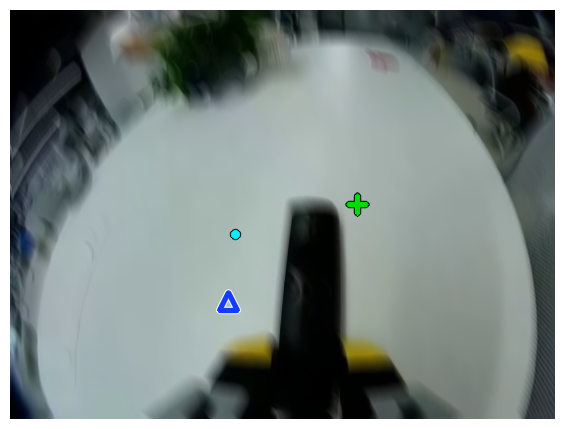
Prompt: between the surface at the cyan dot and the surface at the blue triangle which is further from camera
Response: the surface at the cyan dot

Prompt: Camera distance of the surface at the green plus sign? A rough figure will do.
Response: 171mm

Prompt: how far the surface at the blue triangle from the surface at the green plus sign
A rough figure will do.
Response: 134mm

